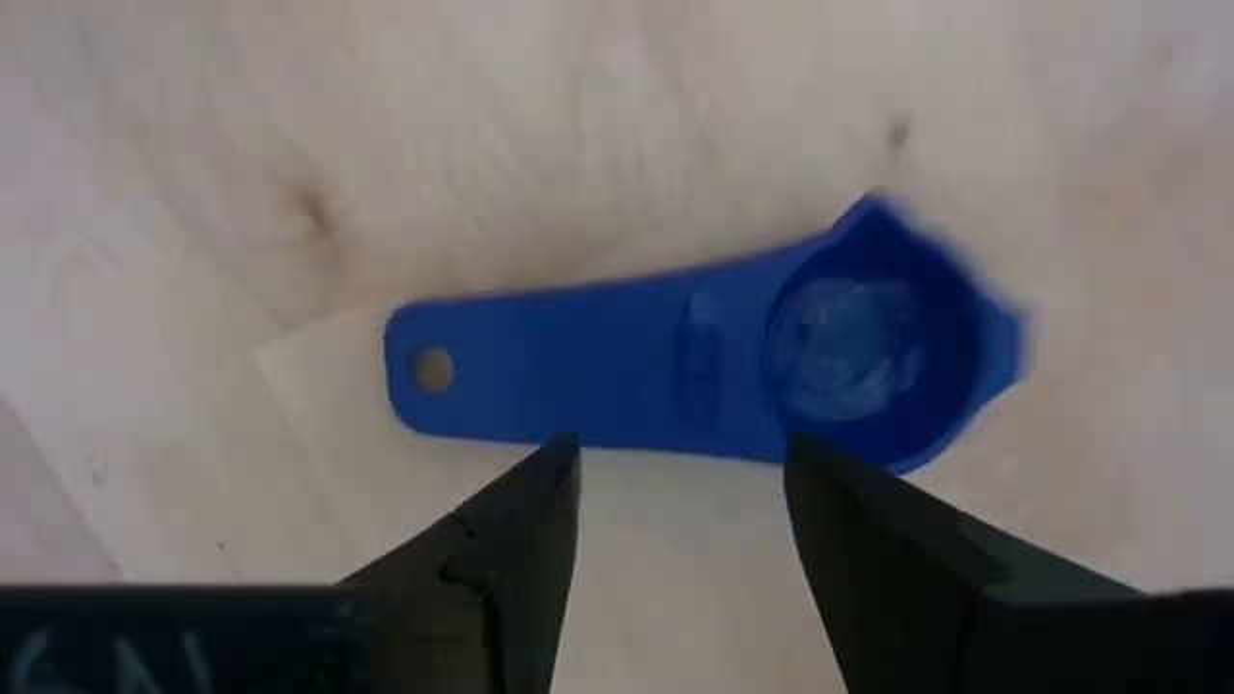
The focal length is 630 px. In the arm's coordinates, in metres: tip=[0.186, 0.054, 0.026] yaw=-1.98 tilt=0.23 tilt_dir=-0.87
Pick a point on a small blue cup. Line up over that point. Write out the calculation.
Small blue cup: pixel (849, 359)
Spot straight below the gripper: (665, 434)
Error right in the picture ≈ 0.041 m
Error up in the picture ≈ 0.013 m
Picture right, in the arm's axes = (cos(yaw), sin(yaw)) = (cos(-1.98), sin(-1.98)) = (-0.398, -0.917)
Picture up, in the arm's axes = (-sin(yaw), cos(yaw)) = (0.917, -0.398)
Move = error right · picture right + error up · picture up = 0.041 · (-0.398, -0.917) + 0.013 · (0.917, -0.398) = (-0.004, -0.043) m
Target = tip + move = (0.186, 0.054) + (-0.004, -0.043) = (0.182, 0.011) m
Length of the move = √((-0.004)² + (-0.043)²) = 0.043 m
Lined up before the move (within 0.02 m)? 0.043 ≥ 0.02, so no
